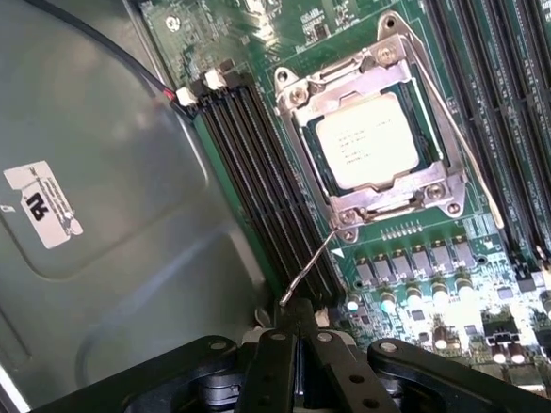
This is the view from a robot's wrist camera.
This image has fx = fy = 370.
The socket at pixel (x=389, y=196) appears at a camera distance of 19.2 cm.
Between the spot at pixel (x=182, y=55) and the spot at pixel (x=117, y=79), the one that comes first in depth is the spot at pixel (x=117, y=79).
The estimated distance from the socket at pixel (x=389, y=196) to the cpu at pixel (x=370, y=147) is 2.7 cm.
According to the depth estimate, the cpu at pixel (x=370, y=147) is 18.5 cm from the camera.
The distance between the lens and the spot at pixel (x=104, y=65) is 17.7 cm.
